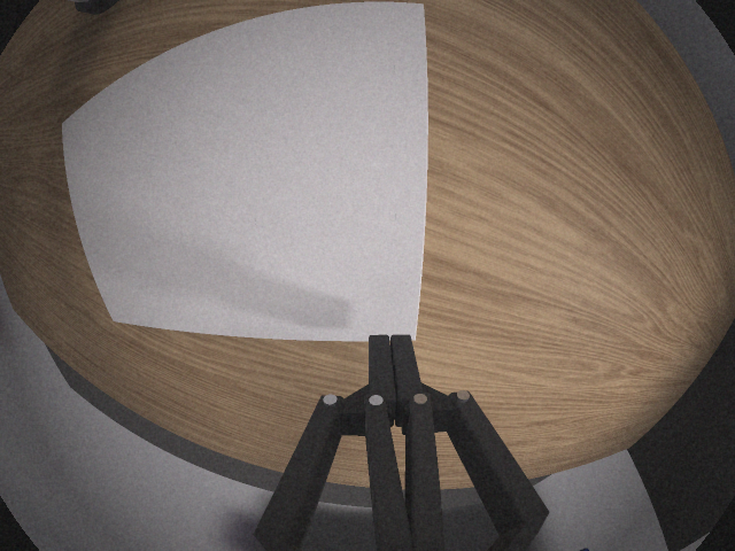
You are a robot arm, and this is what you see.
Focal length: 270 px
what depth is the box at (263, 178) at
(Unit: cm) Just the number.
10.2
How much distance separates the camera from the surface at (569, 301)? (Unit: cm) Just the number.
15.8
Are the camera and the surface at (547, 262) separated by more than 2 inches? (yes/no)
Yes.
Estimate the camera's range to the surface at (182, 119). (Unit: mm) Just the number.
87
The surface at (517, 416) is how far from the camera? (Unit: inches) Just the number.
8.9
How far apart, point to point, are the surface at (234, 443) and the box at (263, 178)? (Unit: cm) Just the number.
33.5
